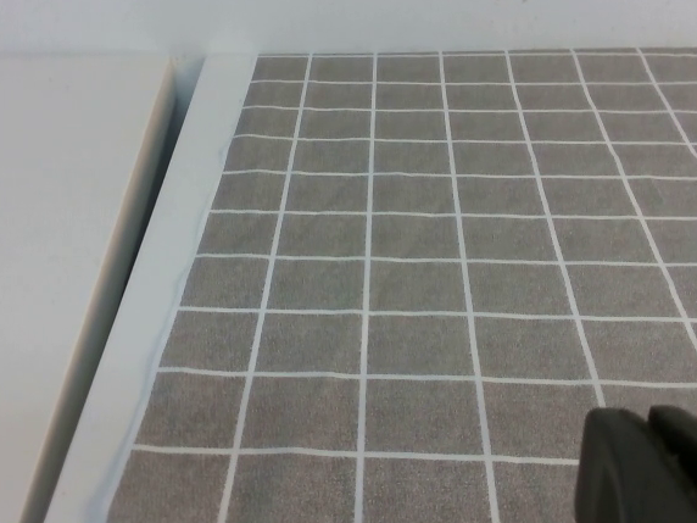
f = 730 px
Given the point at (349, 151) and the point at (361, 468), the farther one from the lens is the point at (349, 151).
The distance from the camera to the point at (399, 317) is 35.7 cm.
Out of the point at (102, 294) and the point at (139, 129), closest to the camera is the point at (102, 294).
The point at (226, 367) appears at a camera distance of 33.3 cm.
